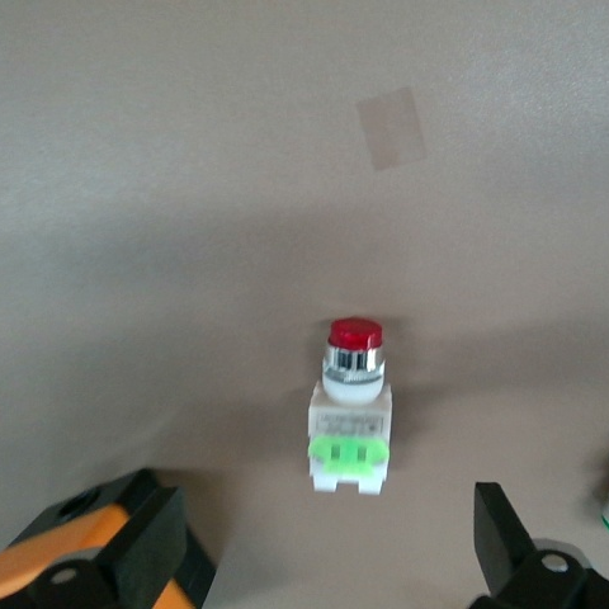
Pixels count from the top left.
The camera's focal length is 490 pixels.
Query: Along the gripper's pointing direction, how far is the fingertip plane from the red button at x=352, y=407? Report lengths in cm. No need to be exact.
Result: The red button at x=352, y=407 is 5 cm ahead.
